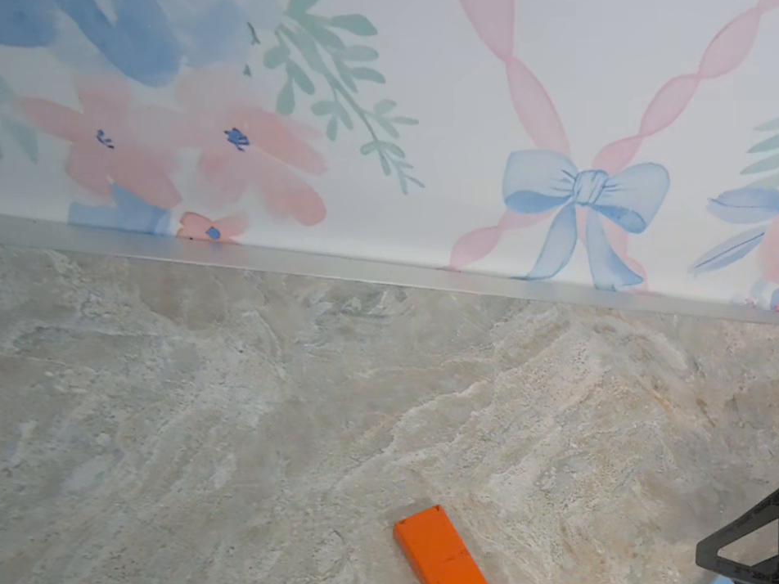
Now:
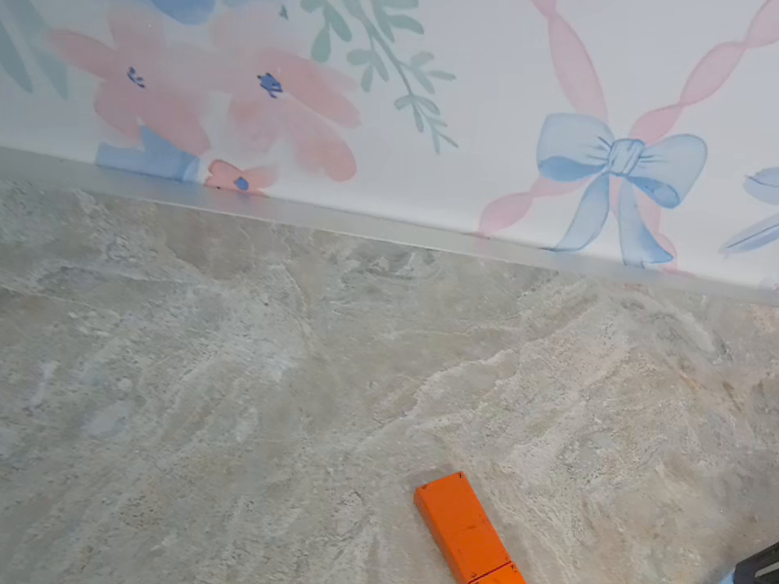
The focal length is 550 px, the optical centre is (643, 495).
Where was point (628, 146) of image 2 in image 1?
[591, 177]
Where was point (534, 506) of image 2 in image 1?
[513, 534]
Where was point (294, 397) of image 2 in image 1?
[272, 441]
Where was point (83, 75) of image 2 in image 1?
[53, 140]
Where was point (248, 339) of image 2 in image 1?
[224, 386]
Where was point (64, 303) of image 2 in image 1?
[40, 363]
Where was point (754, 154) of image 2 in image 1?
[715, 177]
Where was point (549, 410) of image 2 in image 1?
[525, 437]
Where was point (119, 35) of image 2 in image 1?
[87, 100]
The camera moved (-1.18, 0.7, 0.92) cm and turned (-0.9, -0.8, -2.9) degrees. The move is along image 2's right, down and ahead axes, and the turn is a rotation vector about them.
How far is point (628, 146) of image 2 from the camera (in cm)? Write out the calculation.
Match in image 1: (591, 177)
Lens distortion: small, but non-square pixels can throw off triangulation
Depth ≈ 43.5 cm
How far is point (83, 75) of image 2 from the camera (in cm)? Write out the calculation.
Match in image 1: (53, 140)
Lens distortion: small, but non-square pixels can throw off triangulation
Depth ≈ 30.6 cm
